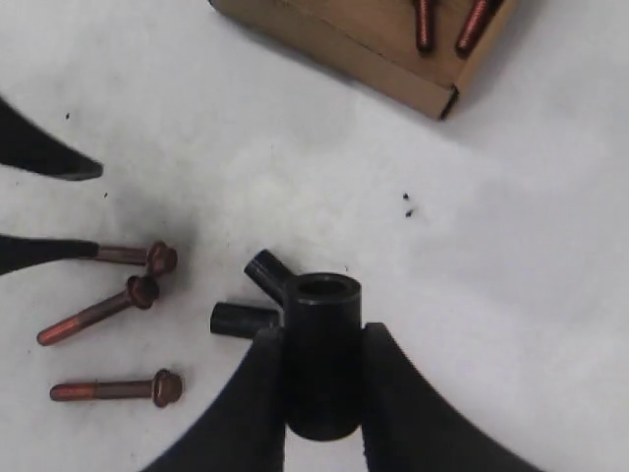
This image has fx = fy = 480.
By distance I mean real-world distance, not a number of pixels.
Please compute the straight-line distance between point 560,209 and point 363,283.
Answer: 115mm
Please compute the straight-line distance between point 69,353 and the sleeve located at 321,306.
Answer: 239mm
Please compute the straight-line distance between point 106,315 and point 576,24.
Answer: 309mm
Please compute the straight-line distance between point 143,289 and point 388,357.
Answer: 192mm
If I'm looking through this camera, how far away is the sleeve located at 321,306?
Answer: 100mm
